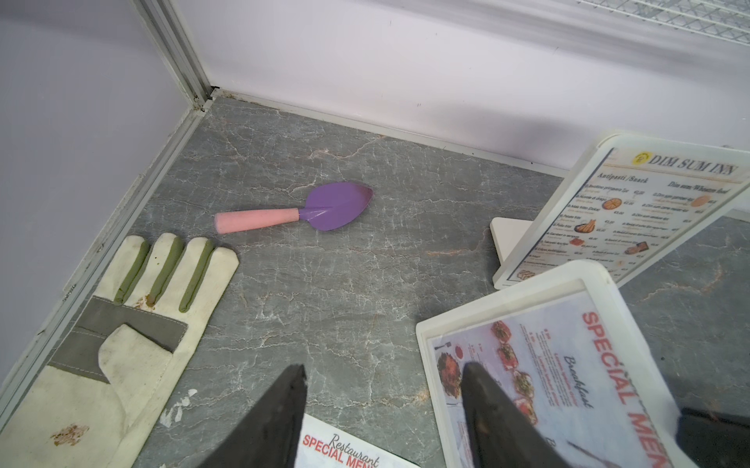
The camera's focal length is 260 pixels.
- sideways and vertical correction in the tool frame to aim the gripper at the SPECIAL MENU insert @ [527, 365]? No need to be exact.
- It's 11 centimeters to the right and 8 centimeters down in the gripper's frame.
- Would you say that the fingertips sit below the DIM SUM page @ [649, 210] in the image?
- Yes.
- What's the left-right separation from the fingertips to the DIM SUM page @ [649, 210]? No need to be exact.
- Probably 27 centimeters to the right.
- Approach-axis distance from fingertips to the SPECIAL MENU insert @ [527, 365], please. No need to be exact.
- About 6 centimeters.
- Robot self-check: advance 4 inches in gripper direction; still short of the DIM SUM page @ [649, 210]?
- Yes.
